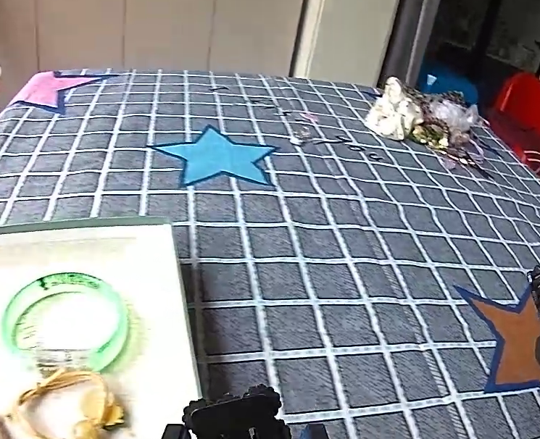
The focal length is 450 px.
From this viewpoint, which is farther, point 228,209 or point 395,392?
point 228,209

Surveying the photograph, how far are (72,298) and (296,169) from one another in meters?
0.260

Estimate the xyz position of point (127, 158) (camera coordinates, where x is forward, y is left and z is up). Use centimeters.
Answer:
(42.1, 13.7, 6.4)

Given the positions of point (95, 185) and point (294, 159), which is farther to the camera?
point (294, 159)

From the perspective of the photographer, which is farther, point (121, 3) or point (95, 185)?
point (121, 3)

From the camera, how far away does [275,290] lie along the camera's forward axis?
30.5 cm

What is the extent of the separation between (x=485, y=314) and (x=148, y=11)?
1.373m

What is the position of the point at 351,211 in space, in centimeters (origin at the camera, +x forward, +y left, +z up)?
(40.4, -7.4, 0.9)

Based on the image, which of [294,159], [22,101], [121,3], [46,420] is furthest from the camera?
[121,3]

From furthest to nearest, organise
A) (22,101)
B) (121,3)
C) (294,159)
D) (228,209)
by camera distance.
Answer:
(121,3), (22,101), (294,159), (228,209)

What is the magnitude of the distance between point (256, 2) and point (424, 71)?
26.80 inches

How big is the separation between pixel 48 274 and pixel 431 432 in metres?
0.267

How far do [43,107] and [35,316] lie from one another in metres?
0.362

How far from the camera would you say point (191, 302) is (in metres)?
0.282

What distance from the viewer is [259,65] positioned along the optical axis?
1529mm

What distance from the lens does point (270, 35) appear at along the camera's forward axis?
147.4cm

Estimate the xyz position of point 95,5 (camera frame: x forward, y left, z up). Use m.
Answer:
(1.257, 0.535, 0.723)

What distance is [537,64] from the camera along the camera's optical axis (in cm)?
198.3

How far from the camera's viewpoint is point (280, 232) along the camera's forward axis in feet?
1.176

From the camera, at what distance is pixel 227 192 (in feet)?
1.278

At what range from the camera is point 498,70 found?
1870 millimetres

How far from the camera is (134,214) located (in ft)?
1.146

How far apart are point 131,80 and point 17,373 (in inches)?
19.52
